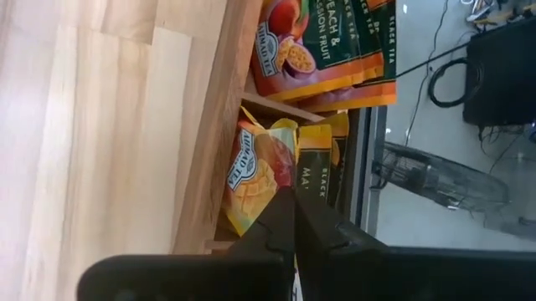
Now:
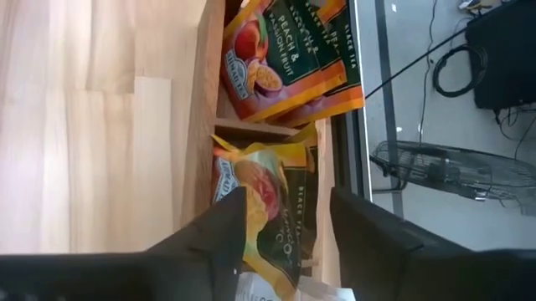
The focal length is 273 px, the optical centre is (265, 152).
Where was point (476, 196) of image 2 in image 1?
[449, 205]
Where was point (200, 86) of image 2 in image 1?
[229, 54]
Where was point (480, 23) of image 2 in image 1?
[484, 39]
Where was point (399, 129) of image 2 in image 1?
[388, 130]
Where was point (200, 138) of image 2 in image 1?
[225, 108]
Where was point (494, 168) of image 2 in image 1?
[470, 181]
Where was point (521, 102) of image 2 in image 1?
[505, 123]
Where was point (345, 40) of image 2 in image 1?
[387, 33]
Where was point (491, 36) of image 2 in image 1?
[490, 53]
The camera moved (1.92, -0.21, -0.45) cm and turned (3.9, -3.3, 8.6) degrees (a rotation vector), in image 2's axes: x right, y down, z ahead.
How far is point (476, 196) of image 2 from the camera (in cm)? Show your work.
Match in image 1: (449, 205)
Lens distortion: small
With the camera's turn undone = (449, 205) rotated by (-3.9, 3.3, -8.6) degrees = (483, 196)
Disparity in x = 483 - 476 = 7 px, too small to triangulate
Depth: about 92.0 cm
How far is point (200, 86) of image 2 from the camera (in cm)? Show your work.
Match in image 1: (229, 54)
Lens distortion: small
With the camera's turn undone = (229, 54) rotated by (-3.9, 3.3, -8.6) degrees = (233, 80)
Disparity in x = 233 - 200 = 33 px
Pixels from centre = 233 - 265 = -32 px
Depth = (focal length * move right - pixels from centre * move ahead) / disparity = (273 * 1.92 - (-32) * (-0.45)) / 33 = (524.16 - 14.4) / 33 = 509.76 / 33 = 15.4 cm
